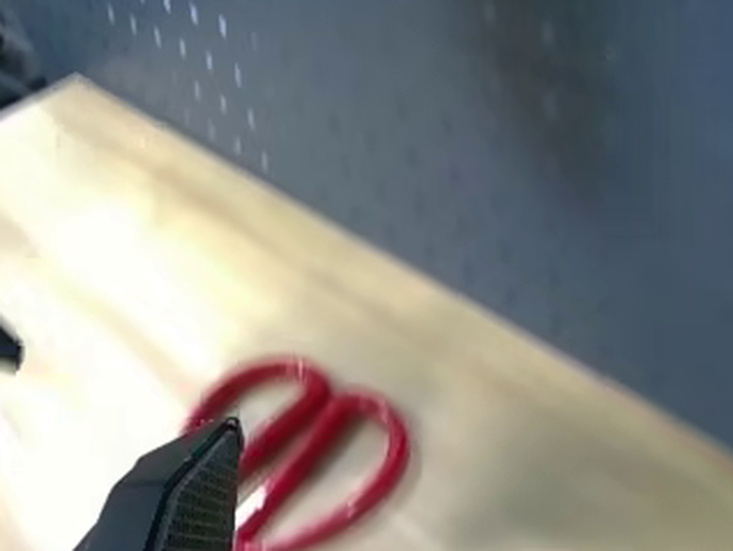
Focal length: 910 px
> From the camera's point of view, which is nearer: the surface at (641, 282) or the surface at (328, 224)? Return JSON.
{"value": "surface at (641, 282)"}
> how far away is the surface at (637, 482) from the camera in this shot
I need it in cm. Return JSON.
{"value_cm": 30.7}
> Distance of the surface at (637, 482) relative to the surface at (314, 97) in cm? Return JSON.
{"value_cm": 19.5}
> Depth of the surface at (314, 97) from the viewer in cm? Return JSON.
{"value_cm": 37.4}
> how far between the surface at (655, 436) and the surface at (572, 206)
I need it in cm. Return JSON.
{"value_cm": 9.3}
